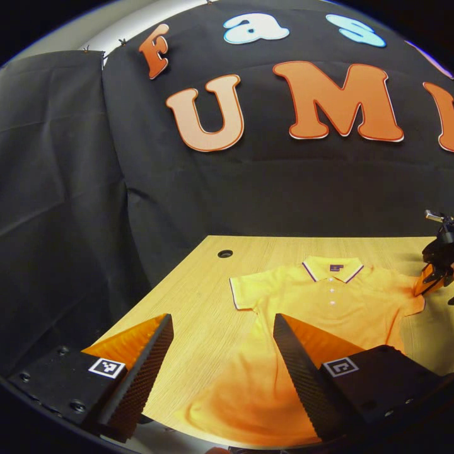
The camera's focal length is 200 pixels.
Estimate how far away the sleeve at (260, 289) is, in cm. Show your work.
Real size: about 12.0 cm
Edge pixels: (232, 295), (277, 286)
Size in pixels = sqrt((277 - 232)^2 + (295 - 286)^2) = 46 px
Depth = focal length * real size / size in pixels = 200 * 12.0 / 46 = 52.2 cm
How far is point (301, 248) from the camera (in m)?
0.66
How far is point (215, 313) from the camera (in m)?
0.44
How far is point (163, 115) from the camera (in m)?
0.69
